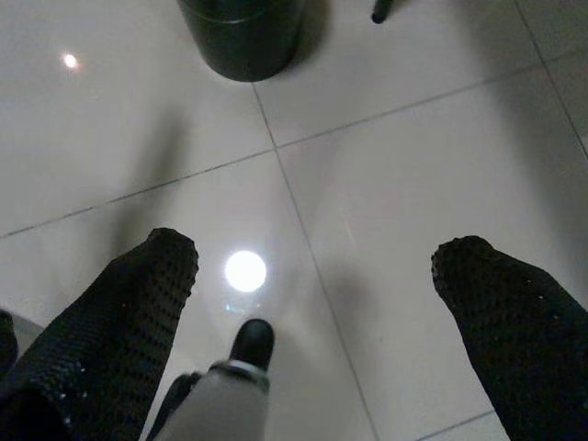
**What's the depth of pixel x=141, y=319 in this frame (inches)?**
Pixel x=141, y=319 sits about 2.7 inches away.

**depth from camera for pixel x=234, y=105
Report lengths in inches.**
I'd estimate 26.3 inches.

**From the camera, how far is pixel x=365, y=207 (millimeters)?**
I'd say 643 millimeters.

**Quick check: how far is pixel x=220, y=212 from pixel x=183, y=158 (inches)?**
About 4.7 inches.

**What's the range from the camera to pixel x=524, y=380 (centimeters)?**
About 6.7 centimeters from the camera.

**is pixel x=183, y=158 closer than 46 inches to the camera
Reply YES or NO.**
YES

